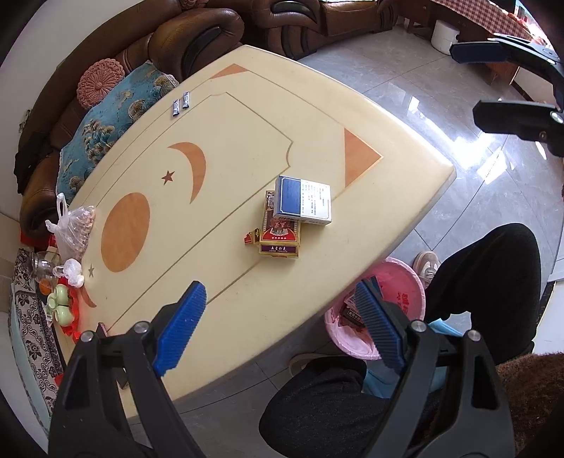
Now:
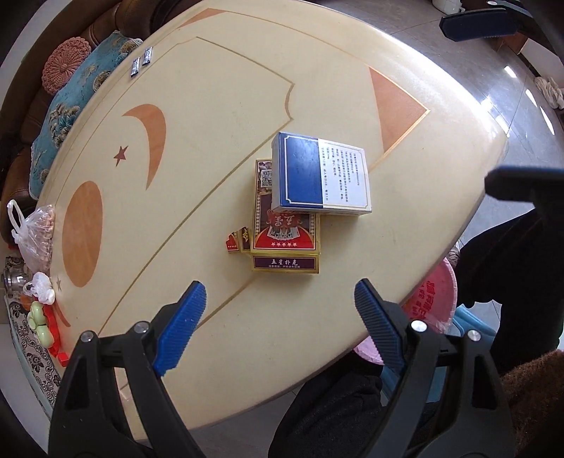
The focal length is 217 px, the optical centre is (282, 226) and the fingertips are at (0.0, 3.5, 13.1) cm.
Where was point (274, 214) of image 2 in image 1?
[274, 221]
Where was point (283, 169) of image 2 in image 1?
[279, 197]
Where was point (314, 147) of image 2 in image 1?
[298, 184]
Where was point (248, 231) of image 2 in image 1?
[259, 231]
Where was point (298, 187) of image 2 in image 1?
[287, 205]
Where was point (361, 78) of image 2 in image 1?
[337, 136]
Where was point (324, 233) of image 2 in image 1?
[303, 233]
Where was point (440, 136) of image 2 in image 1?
[389, 175]
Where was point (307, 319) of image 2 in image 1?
[291, 287]
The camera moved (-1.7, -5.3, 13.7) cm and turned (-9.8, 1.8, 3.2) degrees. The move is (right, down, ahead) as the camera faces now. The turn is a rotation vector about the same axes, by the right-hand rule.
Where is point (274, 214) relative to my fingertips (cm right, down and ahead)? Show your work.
Same point in image 1: (274, 221)
Lens distortion: small
Corrected for the turn = (274, 221) rotated by (9.8, -1.8, -3.2) degrees = (266, 184)
Disparity in y = 184 - 214 = -30 px
Pixels from centre = 184 - 226 = -42 px
Depth = (focal length * move down - pixels from centre * move ahead) / disparity = (217 * (-5.3) - (-42) * 13.7) / (-30) = (-1150.1 - (-575.4)) / (-30) = -574.7 / (-30) = 19.2 cm
Right of the camera = (x - centre x) * depth / focal length = (274 - 282) * 19.2 / 217 = -0.7 cm
Down from the camera = (y - centre y) * depth / focal length = (214 - 226) * 19.2 / 217 = -1.1 cm
Offset = (right, down, depth) - fingertips = (-0.7, -1.1, 19.2) - (0.0, 3.5, 13.1) = (-0.7, -4.6, 6.1) cm
Between the fingers? no
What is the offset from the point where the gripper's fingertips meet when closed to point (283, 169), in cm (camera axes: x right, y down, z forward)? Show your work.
Same point in image 1: (279, 197)
Lens distortion: too large to triangulate
Depth ~ 15.6 cm
Right of the camera = (x - centre x) * depth / focal length = (283 - 282) * 15.6 / 217 = 0.1 cm
Down from the camera = (y - centre y) * depth / focal length = (169 - 226) * 15.6 / 217 = -4.1 cm
Offset = (right, down, depth) - fingertips = (0.1, -4.1, 15.6) - (0.0, 3.5, 13.1) = (0.1, -7.6, 2.5) cm
Between the fingers? no
